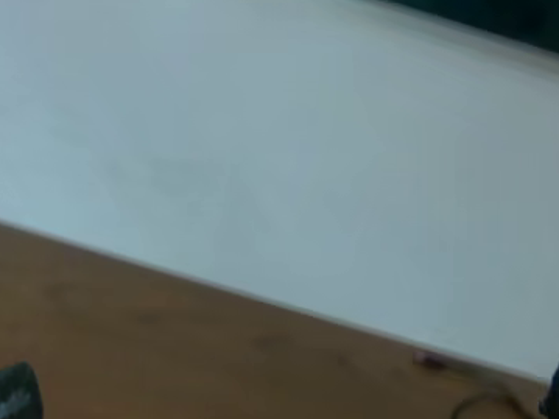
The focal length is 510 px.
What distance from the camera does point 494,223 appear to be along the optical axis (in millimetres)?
606

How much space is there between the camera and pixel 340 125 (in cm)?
58.0

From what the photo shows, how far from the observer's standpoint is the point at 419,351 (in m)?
0.651

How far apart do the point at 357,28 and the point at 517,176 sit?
251mm

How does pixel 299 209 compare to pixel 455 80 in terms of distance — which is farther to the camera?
pixel 299 209

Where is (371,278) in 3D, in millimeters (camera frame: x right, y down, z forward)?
(118, 88, 643)

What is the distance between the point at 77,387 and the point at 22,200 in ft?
0.993

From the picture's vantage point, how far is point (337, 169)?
0.597 meters

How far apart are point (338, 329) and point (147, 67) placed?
39.2cm

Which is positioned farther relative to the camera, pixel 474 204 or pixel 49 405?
pixel 474 204

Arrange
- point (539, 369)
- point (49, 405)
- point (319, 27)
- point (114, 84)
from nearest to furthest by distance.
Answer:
point (49, 405)
point (319, 27)
point (114, 84)
point (539, 369)

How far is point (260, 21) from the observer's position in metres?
0.550

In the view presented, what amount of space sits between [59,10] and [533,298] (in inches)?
25.87

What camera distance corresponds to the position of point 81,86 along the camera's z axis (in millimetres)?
586

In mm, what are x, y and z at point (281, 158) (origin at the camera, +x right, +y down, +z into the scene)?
(2, -60, 597)

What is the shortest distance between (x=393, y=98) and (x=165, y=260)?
0.345m

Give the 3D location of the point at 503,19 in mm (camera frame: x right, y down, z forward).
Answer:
(242, -204, 548)

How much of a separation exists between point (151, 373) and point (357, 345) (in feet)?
0.865

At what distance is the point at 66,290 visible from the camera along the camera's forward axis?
56.4cm

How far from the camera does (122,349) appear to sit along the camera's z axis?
501 mm

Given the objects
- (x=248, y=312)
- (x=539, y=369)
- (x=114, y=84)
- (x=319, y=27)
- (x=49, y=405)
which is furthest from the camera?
(x=539, y=369)

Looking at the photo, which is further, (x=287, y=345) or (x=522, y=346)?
(x=522, y=346)

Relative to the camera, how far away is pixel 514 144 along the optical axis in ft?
1.879
